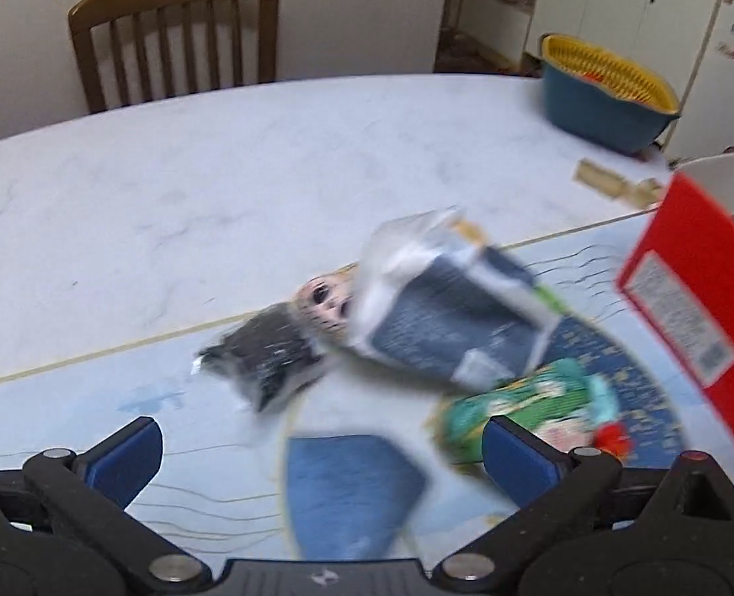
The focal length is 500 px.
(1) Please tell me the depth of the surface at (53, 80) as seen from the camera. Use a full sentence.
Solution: The distance between the lens and the surface at (53, 80) is 88.1 centimeters.
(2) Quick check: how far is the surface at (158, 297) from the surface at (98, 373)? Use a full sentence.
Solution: Measured in 3D, the distance from the surface at (158, 297) to the surface at (98, 373) is 6.4 centimeters.
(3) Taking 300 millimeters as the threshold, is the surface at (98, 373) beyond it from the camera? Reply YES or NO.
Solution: NO
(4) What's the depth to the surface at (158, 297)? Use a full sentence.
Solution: The distance between the lens and the surface at (158, 297) is 29.2 centimeters.
